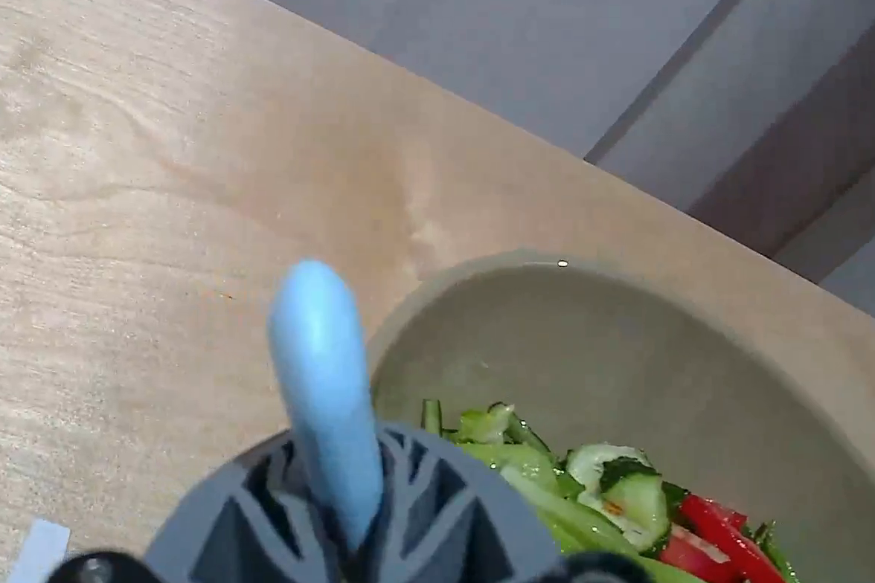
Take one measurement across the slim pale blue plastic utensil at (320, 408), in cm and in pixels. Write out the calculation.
Actual size ≈ 1.1 cm
Edge pixels: (289, 414), (370, 401)
Size in the image = √((370 - 289)² + (414 - 401)²) = 82 px
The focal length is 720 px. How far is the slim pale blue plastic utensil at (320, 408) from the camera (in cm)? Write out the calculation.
Distance from the camera = focal length × actual size / size in the image = 720 × 1.1 / 82 = 9.7 cm
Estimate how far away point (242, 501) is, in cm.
9.7
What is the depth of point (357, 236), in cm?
33.0
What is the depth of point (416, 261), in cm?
33.8
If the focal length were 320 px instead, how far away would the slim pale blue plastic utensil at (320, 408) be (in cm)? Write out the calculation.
Distance from the camera = focal length × actual size / size in the image = 320 × 1.1 / 82 = 4.3 cm
